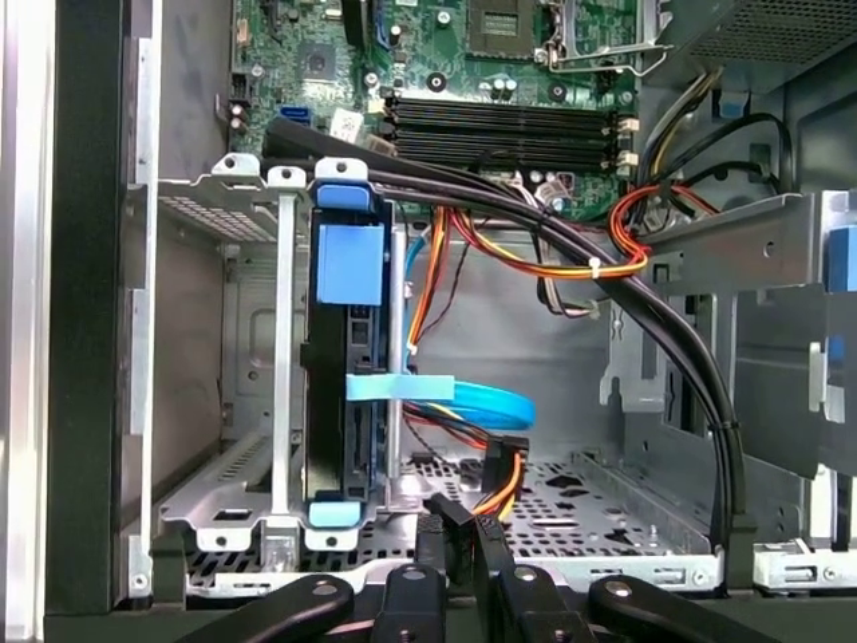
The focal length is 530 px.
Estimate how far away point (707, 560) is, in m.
0.179
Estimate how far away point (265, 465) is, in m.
0.244
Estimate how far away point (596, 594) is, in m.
0.108
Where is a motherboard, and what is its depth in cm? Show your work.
Pixel: (435, 81)
Edge pixels: (230, 110), (634, 110)
Apparent size = 634 - 230 = 404 px
True size ≈ 24.3 cm
Depth = focal length * true size / apparent size = 530 * 24.3 / 404 = 31.9 cm
